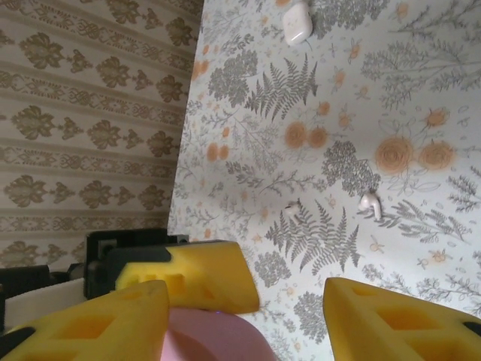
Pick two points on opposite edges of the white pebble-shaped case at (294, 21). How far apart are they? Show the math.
Physical size ≈ 4.4 cm
Endpoints: (282, 24), (311, 19)
Size in pixels = √((311 - 282)² + (24 - 19)²) = 29 px
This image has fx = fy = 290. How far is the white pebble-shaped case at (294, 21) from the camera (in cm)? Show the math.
Distance = focal length × physical size / size in pixels = 290 × 4.4 / 29 = 44.0 cm
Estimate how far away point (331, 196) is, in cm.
37.8
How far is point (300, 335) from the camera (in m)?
0.396
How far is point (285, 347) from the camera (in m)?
0.414
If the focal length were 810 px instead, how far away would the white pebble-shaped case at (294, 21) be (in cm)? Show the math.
Distance = focal length × physical size / size in pixels = 810 × 4.4 / 29 = 122.9 cm
